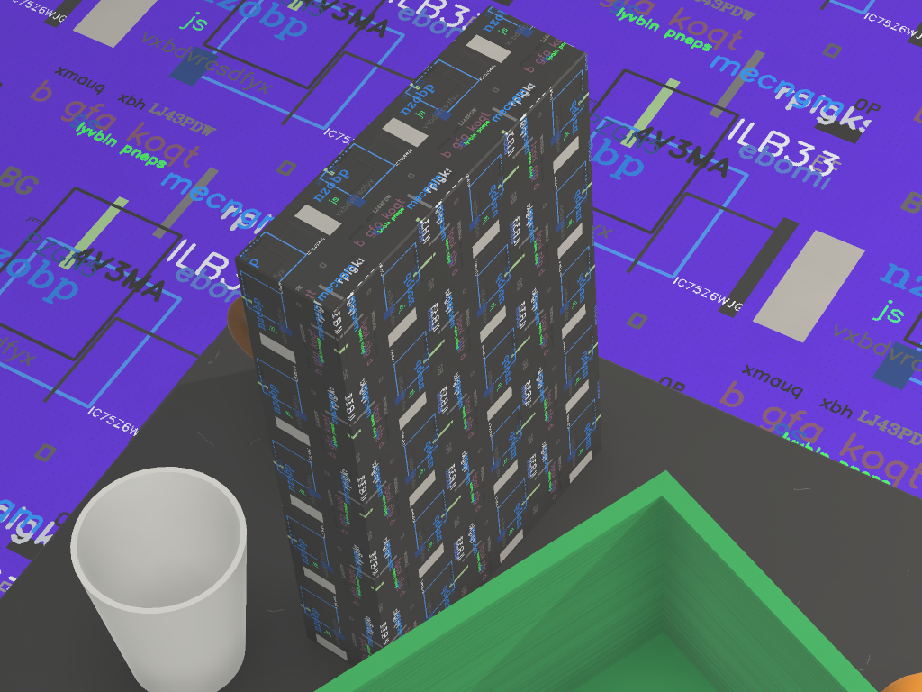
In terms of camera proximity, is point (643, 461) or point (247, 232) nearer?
point (643, 461)

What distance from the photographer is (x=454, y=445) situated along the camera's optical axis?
1311mm

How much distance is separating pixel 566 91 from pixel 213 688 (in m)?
0.358

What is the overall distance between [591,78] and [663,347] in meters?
0.350

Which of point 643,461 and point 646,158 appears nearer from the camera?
point 643,461

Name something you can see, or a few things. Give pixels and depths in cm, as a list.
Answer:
- box (431, 335): 123.8 cm

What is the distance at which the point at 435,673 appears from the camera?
1.280 m

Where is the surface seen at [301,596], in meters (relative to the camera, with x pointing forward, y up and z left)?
(1.376, -0.122, 0.078)

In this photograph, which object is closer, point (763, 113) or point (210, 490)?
point (210, 490)

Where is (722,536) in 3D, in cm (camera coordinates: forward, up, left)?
(128.4, -8.6, -11.9)

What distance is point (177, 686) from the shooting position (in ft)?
4.504

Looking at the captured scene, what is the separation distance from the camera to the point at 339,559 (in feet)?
4.317

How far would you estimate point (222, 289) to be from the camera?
2705 mm

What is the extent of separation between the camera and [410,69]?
2.869 metres

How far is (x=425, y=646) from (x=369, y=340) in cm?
15.4

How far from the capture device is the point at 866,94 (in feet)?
9.220

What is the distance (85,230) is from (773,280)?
2.198 feet

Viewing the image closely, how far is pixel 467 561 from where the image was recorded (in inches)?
54.64
